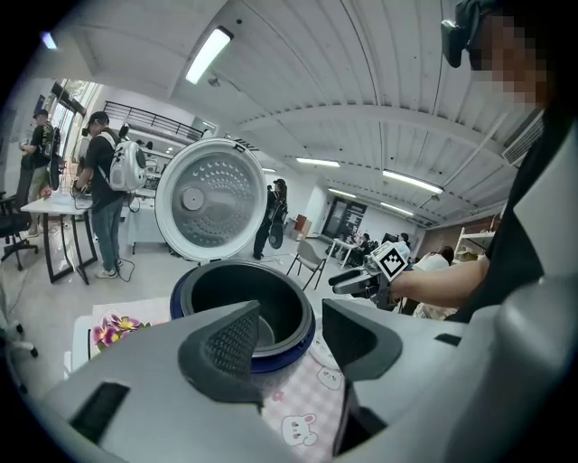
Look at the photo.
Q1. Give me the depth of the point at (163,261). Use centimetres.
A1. 145.9 cm

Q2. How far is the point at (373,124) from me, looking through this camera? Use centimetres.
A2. 165.7 cm

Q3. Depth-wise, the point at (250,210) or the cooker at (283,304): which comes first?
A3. The cooker at (283,304)

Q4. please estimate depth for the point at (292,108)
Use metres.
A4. 2.017 m

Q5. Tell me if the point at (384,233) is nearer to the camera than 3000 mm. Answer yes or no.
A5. No

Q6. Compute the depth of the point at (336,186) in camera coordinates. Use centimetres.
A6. 498.1 cm

